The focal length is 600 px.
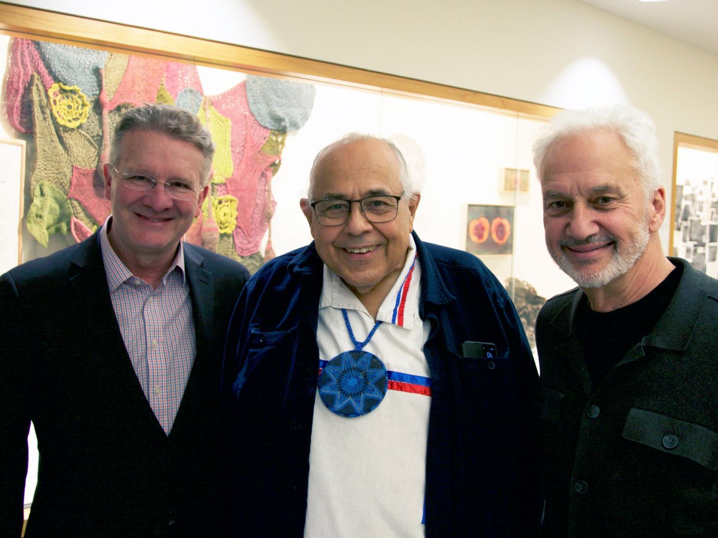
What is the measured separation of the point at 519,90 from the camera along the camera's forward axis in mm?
3932

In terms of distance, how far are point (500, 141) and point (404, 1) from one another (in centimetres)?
111

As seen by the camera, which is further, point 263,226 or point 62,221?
point 263,226

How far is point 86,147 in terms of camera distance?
7.90 ft

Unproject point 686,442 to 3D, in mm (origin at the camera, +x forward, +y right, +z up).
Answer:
(1223, 675, -358)

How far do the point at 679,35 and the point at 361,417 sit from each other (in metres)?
5.02

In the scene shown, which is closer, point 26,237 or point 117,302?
point 117,302

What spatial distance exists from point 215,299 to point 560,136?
107cm

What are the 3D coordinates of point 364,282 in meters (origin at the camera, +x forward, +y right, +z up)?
(1.54, 0.01, -0.03)

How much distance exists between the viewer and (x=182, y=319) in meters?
1.70

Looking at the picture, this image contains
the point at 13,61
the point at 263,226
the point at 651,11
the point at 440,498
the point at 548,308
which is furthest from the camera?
the point at 651,11

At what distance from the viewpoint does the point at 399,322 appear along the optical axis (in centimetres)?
155

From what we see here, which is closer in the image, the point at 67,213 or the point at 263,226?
the point at 67,213

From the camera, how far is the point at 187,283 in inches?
68.3

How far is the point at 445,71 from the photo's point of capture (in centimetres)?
354

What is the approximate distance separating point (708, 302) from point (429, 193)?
2.39 m

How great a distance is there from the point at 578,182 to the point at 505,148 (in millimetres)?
2687

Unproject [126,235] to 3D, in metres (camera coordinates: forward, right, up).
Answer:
(1.60, -0.62, 0.09)

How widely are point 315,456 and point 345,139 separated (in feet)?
2.64

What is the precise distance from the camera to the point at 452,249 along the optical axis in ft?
5.52

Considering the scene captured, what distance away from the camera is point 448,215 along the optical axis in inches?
146

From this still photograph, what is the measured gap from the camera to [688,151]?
537 centimetres

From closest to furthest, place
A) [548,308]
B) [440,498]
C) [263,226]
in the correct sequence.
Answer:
[440,498] → [548,308] → [263,226]
